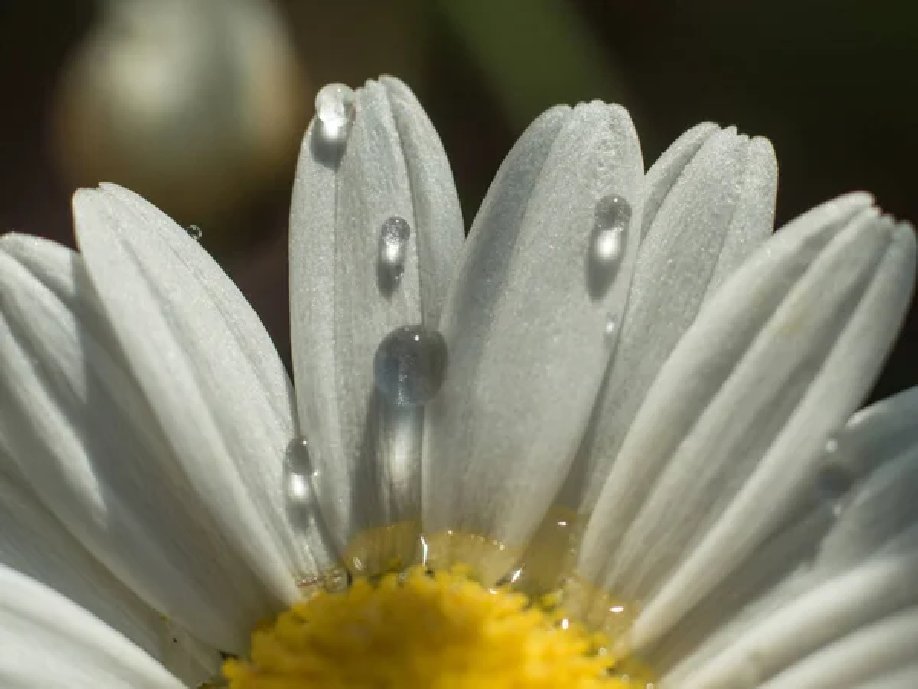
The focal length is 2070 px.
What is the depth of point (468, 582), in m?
0.058
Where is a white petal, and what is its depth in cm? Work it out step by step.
Position in the image: (364, 299)
Edge pixels: (341, 547), (383, 78)
Size in pixels = √((383 − 341)² + (547 − 78)²) = 471 px
True size ≈ 1.3 cm
Depth = focal length × true size / size in pixels = 2070 × 1.3 / 471 = 5.7 cm
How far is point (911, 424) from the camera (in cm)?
5.2
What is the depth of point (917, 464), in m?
0.051
